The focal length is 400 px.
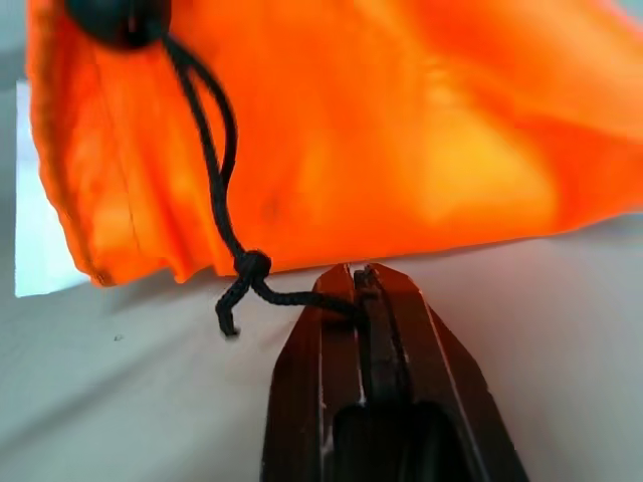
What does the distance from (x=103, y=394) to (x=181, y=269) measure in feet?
0.115

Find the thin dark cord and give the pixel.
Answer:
(217, 131)

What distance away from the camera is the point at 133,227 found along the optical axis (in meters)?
0.095

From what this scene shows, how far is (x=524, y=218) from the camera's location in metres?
0.115

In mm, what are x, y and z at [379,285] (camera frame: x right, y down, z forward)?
(12, 8, 76)

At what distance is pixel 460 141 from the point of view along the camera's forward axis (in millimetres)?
119

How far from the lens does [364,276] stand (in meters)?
0.083

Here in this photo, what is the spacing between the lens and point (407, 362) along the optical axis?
60 millimetres

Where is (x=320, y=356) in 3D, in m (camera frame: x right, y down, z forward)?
(0.001, 0.018, 0.063)

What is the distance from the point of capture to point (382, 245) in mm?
111

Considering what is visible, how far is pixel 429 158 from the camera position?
0.120 m

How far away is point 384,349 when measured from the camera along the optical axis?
6.2 cm

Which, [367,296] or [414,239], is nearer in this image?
[367,296]

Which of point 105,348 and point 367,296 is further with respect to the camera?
point 105,348

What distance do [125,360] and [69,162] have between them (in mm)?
51

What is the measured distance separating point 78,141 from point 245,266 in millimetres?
54
